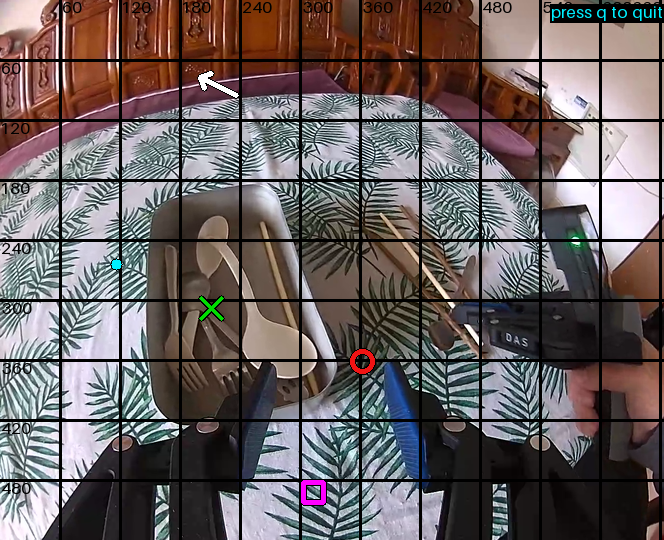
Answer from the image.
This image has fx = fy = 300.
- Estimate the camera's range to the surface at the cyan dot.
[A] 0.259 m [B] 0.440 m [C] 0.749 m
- A
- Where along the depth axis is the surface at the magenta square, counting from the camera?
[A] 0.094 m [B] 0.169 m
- B
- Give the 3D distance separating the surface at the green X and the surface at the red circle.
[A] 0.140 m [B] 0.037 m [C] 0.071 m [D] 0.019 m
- A
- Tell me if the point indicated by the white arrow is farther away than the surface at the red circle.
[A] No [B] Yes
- B
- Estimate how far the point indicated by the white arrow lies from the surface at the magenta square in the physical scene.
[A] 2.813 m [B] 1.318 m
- B
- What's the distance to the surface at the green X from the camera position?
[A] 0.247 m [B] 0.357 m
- A
